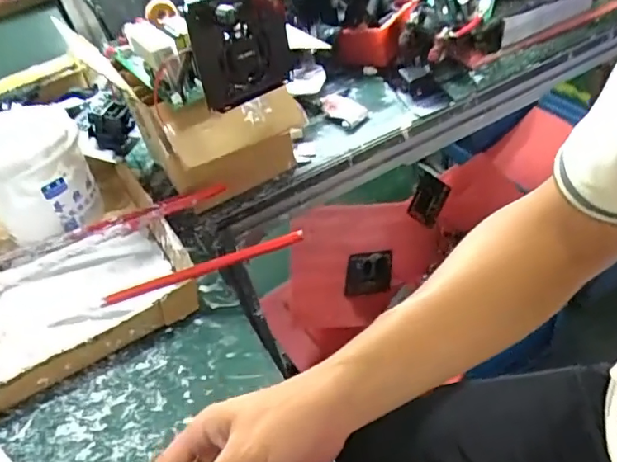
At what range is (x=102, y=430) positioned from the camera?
440mm

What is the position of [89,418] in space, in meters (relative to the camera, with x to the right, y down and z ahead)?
(-0.181, 0.156, 0.451)

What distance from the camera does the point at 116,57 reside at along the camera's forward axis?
66.4 centimetres

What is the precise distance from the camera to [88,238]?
0.581 m

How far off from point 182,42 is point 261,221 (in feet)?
0.727

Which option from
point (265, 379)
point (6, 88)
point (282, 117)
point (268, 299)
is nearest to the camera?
point (265, 379)

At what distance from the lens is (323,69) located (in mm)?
766

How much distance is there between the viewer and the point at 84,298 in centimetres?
54.2

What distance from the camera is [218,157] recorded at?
1.722 feet

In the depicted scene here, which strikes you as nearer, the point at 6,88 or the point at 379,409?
the point at 379,409

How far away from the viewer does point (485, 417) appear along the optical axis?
570 millimetres

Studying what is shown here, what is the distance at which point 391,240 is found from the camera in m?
1.163

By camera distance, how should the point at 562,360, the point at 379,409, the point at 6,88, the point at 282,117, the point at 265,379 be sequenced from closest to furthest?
the point at 379,409 → the point at 265,379 → the point at 282,117 → the point at 562,360 → the point at 6,88

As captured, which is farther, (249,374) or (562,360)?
(562,360)

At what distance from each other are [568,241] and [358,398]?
193 mm

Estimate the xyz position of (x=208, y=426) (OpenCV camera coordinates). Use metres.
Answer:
(-0.063, 0.124, 0.340)

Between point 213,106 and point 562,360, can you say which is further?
point 562,360

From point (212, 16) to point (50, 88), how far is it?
0.523 m

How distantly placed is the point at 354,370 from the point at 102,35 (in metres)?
1.009

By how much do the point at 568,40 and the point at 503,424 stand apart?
52.7 centimetres

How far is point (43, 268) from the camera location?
1.925ft

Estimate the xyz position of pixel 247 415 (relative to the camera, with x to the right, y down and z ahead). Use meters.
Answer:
(-0.038, 0.115, 0.335)

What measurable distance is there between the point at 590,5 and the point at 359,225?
0.572 meters
